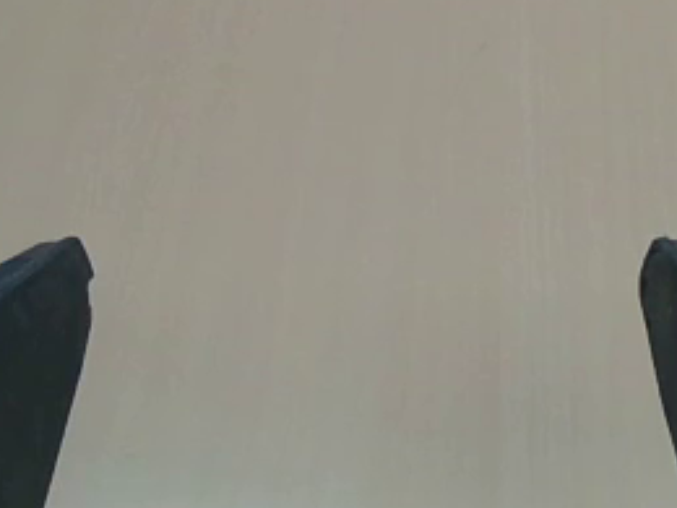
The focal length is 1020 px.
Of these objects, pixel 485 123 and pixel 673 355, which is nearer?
pixel 673 355

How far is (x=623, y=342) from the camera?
0.415m

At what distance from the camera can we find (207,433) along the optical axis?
0.399 m

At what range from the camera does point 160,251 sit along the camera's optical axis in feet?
1.422

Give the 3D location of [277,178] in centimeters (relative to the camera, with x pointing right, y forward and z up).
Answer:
(-2.6, 44.9, 3.4)

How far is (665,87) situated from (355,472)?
233 millimetres

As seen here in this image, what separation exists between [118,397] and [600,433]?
0.187m

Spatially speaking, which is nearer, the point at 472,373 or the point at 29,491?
the point at 29,491

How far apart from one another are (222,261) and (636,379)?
0.576 ft

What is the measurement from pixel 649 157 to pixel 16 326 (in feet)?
1.235

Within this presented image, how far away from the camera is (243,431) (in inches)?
15.74

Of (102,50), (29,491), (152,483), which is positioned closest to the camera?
(29,491)

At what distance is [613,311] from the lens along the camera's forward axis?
1.380 feet

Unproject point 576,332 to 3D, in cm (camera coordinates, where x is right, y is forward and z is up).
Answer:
(9.8, 41.7, -3.2)

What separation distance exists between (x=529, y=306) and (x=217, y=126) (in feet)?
0.526

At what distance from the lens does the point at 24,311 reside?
13.0 centimetres

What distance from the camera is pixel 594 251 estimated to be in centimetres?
43.3

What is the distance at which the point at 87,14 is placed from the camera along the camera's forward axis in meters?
0.490

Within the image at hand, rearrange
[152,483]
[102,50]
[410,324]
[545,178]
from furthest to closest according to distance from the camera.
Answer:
[102,50] > [545,178] > [410,324] > [152,483]

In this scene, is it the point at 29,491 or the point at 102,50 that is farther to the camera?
the point at 102,50

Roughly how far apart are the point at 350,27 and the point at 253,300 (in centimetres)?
14.9

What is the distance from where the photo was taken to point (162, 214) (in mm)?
441

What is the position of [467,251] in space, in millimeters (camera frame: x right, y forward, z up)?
(55, 433, 2)
